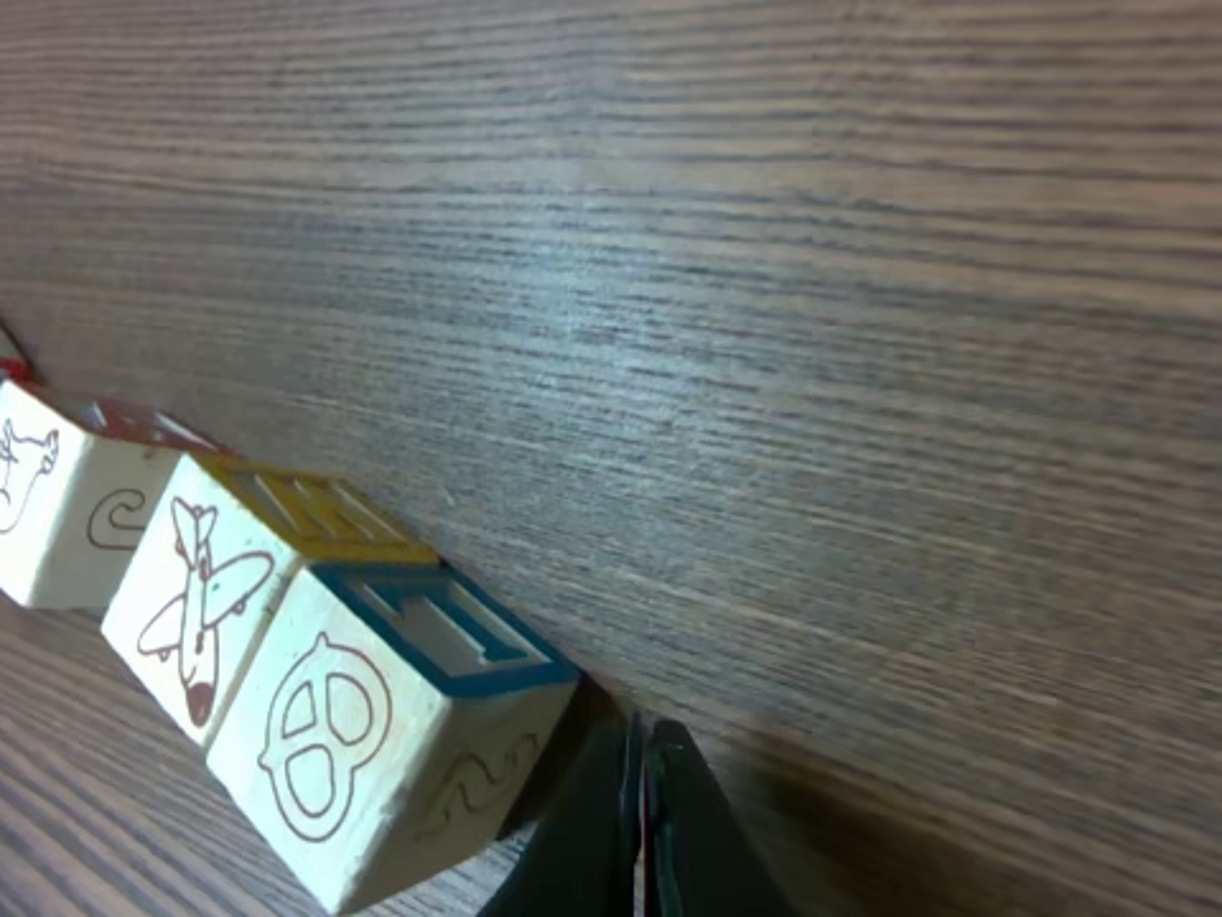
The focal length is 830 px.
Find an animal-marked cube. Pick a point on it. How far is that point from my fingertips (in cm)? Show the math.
Where the fingertips would meet: pixel (639, 761), depth ≈ 9.5 cm
Animal-marked cube: pixel (403, 696), depth ≈ 9.3 cm
Forward = object depth − fingertip depth = 9.3 − 9.5 = -0.2 cm
Right of the fingertips ≈ -2.7 cm
Down from the fingertips ≈ -0.8 cm
Straight-line distance = √(forward² + right² + down²) = √((-0.2)² + (-2.7)² + (-0.8)²) = 2.8 cm
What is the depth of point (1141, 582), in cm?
9.0
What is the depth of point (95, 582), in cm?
13.7
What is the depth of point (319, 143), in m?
0.159
